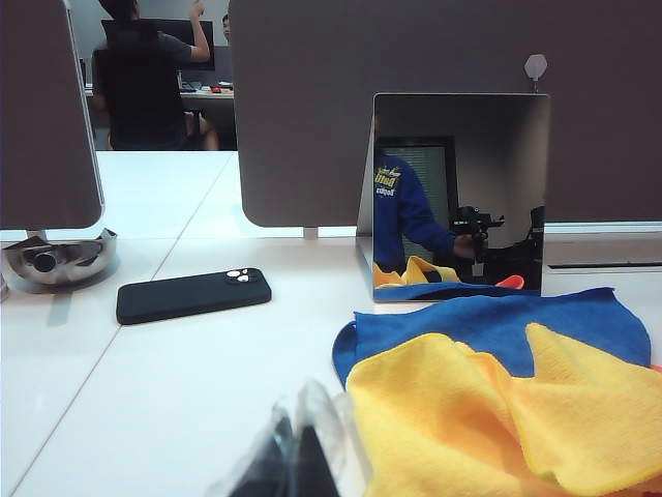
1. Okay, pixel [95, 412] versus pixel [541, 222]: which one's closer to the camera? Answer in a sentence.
That's pixel [95, 412].
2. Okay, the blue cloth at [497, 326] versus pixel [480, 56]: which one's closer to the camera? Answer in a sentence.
That's the blue cloth at [497, 326].
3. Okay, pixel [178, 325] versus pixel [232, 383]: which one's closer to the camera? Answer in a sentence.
That's pixel [232, 383].
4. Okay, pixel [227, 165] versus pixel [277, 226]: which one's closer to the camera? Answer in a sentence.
That's pixel [277, 226].
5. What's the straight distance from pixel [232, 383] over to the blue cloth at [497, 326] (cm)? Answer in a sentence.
My estimate is 26.2 centimeters.
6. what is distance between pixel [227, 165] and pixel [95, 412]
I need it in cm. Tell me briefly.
Around 88.7 centimeters, point to point.
